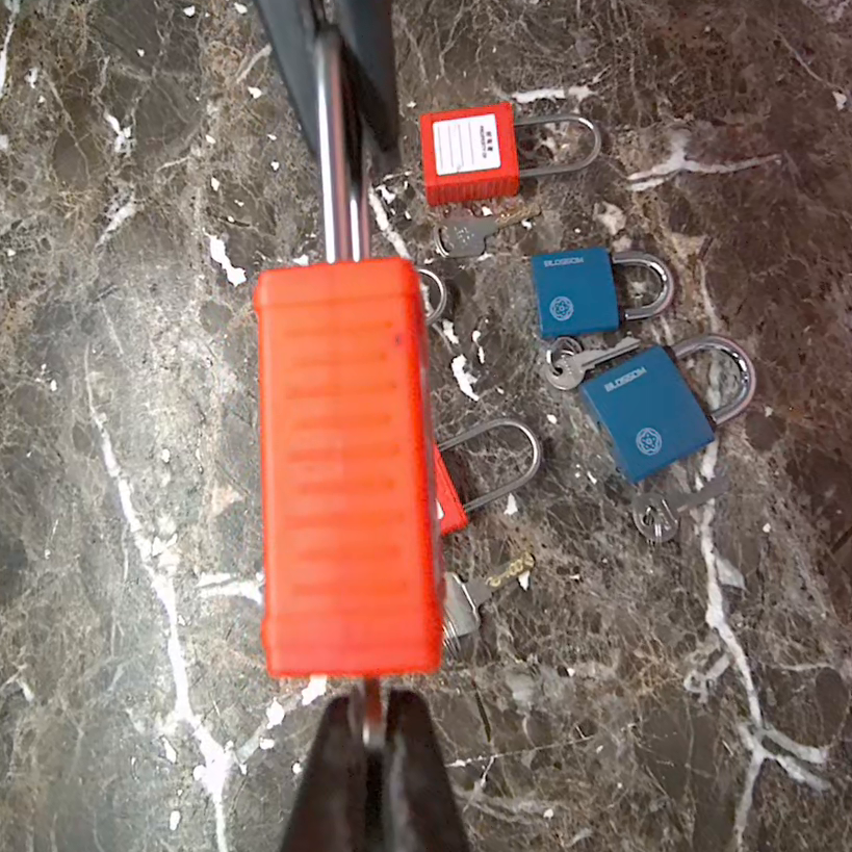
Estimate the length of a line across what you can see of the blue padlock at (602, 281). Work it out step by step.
Physical size ≈ 3.6 cm
Endpoints: (598, 247), (609, 331)
Size in pixels = √((609 − 598)² + (331 − 247)²) = 85 px
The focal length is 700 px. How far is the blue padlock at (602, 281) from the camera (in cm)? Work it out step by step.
Depth = focal length × physical size / size in pixels = 700 × 3.6 / 85 = 29.6 cm
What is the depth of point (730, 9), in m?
0.361
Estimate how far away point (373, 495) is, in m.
0.081
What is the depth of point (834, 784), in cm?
26.7
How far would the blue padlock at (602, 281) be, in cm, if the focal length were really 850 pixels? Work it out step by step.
Depth = focal length × physical size / size in pixels = 850 × 3.6 / 85 = 36.0 cm
